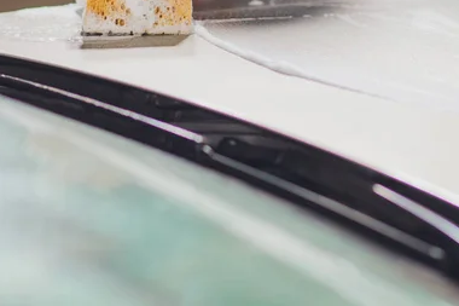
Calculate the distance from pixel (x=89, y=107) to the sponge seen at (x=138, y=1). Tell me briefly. The distance is about 0.205 meters.
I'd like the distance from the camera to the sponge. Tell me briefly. 1.238 meters, roughly.
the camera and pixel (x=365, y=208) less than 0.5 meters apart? no
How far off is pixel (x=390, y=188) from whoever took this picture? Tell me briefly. Depth: 0.924 meters.
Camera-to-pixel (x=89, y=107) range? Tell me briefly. About 1.076 meters from the camera.
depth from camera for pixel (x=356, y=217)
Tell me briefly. That's 0.936 meters.
